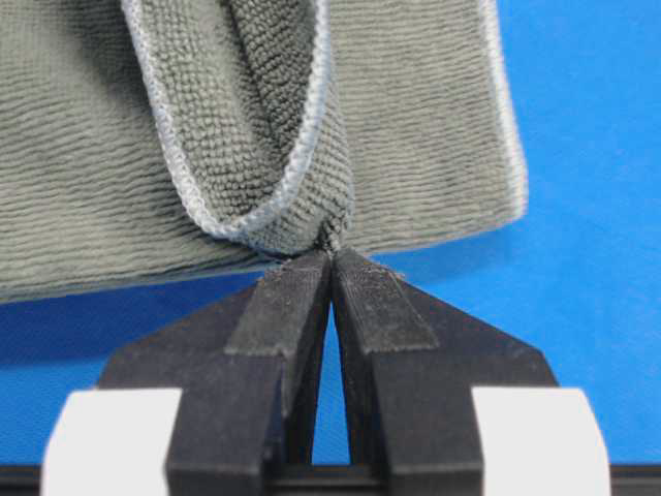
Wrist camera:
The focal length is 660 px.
Relative to the camera, the spot at pixel [52, 143] sits at a depth of 6.6 in.
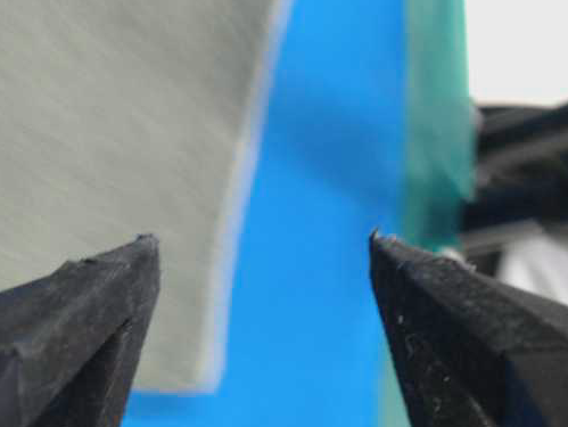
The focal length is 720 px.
Relative to the camera, the spot at pixel [40, 44] sits at a depth of 11.4 in.
